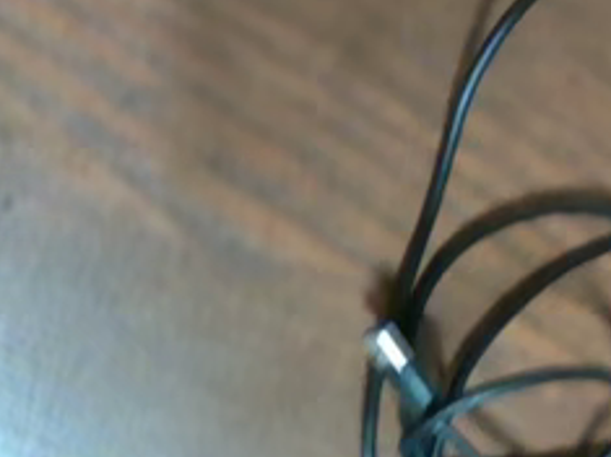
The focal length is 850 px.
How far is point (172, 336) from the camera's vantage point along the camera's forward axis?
247mm

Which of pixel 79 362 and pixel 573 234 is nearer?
pixel 79 362

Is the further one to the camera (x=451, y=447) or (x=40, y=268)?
(x=451, y=447)

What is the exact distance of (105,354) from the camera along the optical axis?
0.244m

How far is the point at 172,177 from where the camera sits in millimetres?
244

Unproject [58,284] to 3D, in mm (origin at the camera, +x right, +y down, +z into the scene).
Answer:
(-70, 16, 240)

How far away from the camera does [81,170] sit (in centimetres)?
23.8

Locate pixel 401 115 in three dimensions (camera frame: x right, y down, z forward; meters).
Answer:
(0.029, -0.033, 0.256)

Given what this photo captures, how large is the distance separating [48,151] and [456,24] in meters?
0.125

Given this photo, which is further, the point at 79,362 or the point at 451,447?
the point at 451,447

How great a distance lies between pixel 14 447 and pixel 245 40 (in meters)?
0.134

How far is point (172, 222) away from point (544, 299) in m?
0.121

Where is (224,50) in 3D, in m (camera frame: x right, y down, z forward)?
(-0.023, -0.050, 0.244)

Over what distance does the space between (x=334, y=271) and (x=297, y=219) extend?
1.9cm

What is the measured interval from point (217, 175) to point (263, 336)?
0.163 feet

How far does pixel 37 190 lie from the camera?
0.776 feet

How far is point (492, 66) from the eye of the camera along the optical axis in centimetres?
26.0

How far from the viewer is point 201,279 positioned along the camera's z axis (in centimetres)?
24.7

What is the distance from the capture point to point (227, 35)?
0.244 meters

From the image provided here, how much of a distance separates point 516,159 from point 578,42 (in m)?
0.041

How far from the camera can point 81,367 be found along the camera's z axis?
0.243 metres
